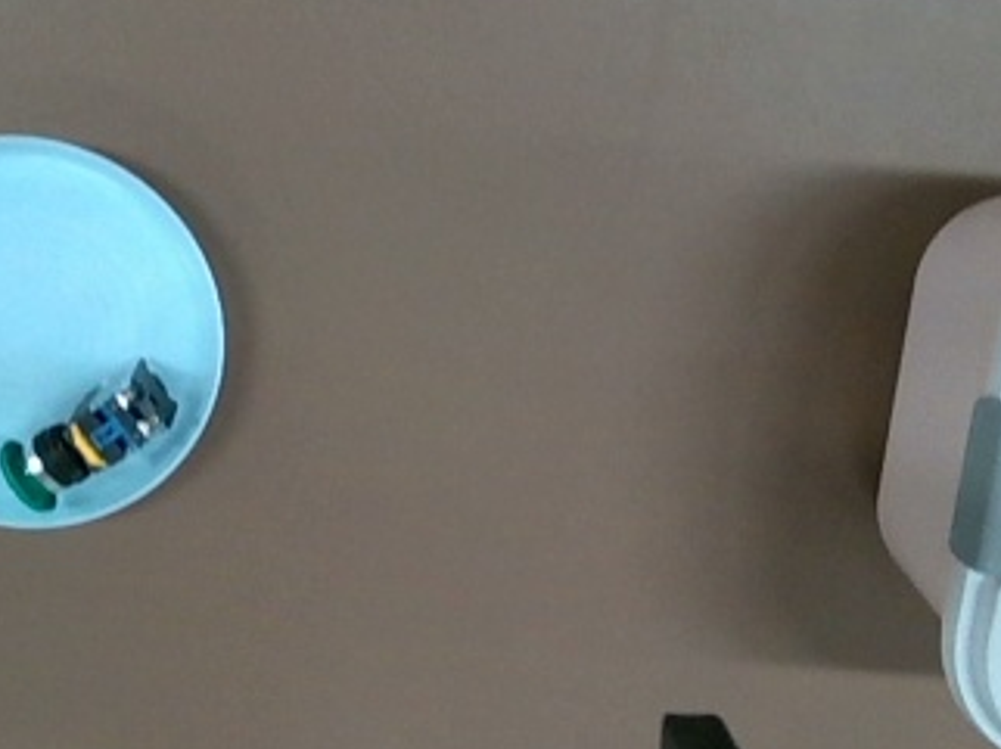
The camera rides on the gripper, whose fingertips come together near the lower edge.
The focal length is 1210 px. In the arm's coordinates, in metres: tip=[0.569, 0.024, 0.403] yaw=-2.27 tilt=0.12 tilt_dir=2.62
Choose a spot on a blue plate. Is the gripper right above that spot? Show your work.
Blue plate: pixel (1, 278)
Going straight down, the gripper lands at: (347, 243)
Error right in the picture ≈ -0.161 m
Error up in the picture ≈ -0.011 m
Picture right, in the arm's axes = (cos(yaw), sin(yaw)) = (cos(-2.27), sin(-2.27)) = (-0.644, -0.765)
Picture up, in the arm's axes = (-sin(yaw), cos(yaw)) = (0.765, -0.644)
Move = error right · picture right + error up · picture up = -0.161 · (-0.644, -0.765) + (-0.011) · (0.765, -0.644) = (0.095, 0.130) m
New position = tip + move = (0.569, 0.024) + (0.095, 0.130) = (0.664, 0.154) m
Distance to move = √(0.095² + 0.130²) = 0.161 m
Lined up (within 0.02 m)? 0.161 ≥ 0.02, so no
